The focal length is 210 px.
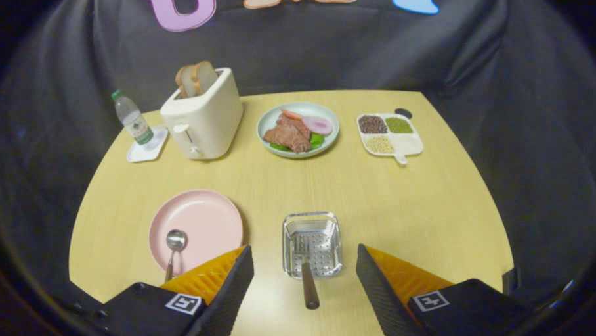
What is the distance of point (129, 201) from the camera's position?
43.9cm

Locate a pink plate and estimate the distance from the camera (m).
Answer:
(203,225), 0.392 m

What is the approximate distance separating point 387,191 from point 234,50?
26.85 inches

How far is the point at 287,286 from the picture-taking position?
314 mm

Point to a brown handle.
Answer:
(310, 293)

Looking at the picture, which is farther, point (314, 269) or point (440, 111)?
point (440, 111)

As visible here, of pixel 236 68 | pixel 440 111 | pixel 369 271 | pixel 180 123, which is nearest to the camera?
pixel 369 271

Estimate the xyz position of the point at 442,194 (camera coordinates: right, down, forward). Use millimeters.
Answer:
(322, 70, 400)

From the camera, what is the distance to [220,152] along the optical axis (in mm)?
500

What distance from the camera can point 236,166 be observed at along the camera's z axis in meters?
0.497

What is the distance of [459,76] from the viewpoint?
58.2 centimetres

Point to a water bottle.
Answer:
(132, 118)

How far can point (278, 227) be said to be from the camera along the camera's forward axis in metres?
0.391

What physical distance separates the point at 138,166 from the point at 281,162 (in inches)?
17.71

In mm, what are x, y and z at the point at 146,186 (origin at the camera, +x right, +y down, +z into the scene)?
(-409, 57, 472)

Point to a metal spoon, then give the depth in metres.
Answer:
(174, 244), 0.350 metres

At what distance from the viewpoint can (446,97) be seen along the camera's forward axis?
0.681m

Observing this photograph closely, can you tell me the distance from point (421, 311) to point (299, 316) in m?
0.311

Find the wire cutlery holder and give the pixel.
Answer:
[312, 237]

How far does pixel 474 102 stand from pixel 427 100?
29.6 centimetres

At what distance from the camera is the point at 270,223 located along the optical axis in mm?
398

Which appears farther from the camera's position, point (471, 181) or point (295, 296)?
point (471, 181)

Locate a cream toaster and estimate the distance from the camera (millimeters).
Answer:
[203, 116], 406 millimeters
